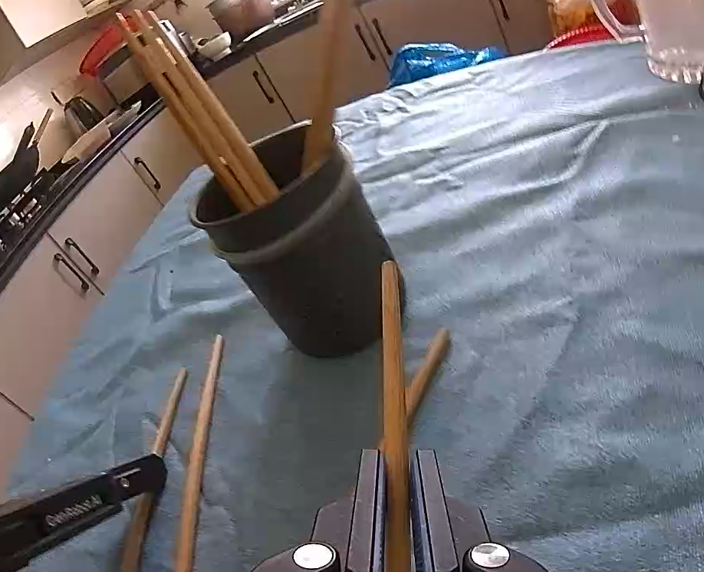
Can you tell how far the dark holder at column 313, row 271 is from the camera? (Unit: inches) Number only. 8.4
Which of the spot at pixel column 131, row 363 and the spot at pixel column 698, row 570 is at the greater distance from the camera? spot at pixel column 131, row 363
Is the gap between the camera and the spot at pixel column 119, row 130 smaller than 24 in? Answer yes or no. No.
what depth is the spot at pixel column 232, row 309 at
(Unit: inches) Number only. 12.9
Camera distance of the spot at pixel column 304, row 71? (Unit: inches) Number only. 55.4
I need to know: is the spot at pixel column 77, row 54 over 37 in from the camera? Answer yes or no. Yes.
How far back from the lens is the spot at pixel column 164, row 352? (Unit: inches) Number only. 13.2
Give an estimate of the distance between the dark holder at column 313, row 271 and the spot at pixel column 77, row 54. (Unit: inches) Number only. 87.2
